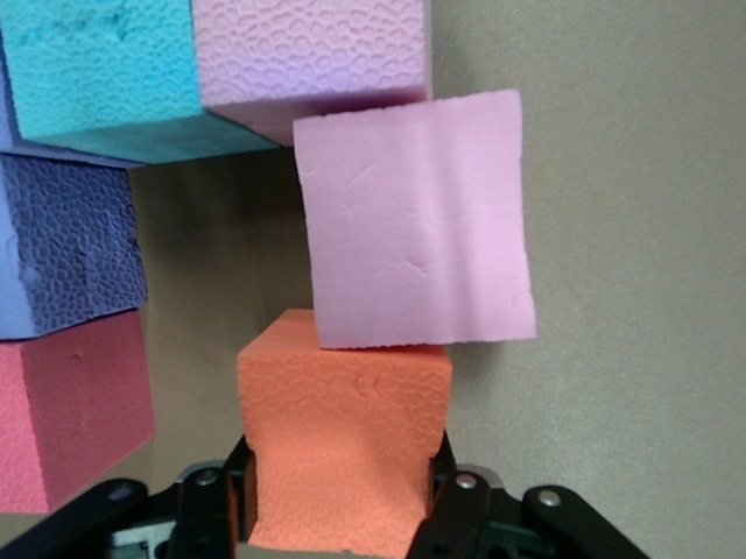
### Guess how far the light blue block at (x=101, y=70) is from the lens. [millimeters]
About 124 mm.

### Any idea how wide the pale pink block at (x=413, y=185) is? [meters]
Just about 0.055 m.

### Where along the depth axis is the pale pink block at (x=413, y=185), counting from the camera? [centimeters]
Close to 11.5 cm.

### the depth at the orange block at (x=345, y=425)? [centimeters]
About 12.5 cm.

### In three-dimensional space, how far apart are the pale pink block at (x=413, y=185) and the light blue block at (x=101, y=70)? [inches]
approx 3.6 in

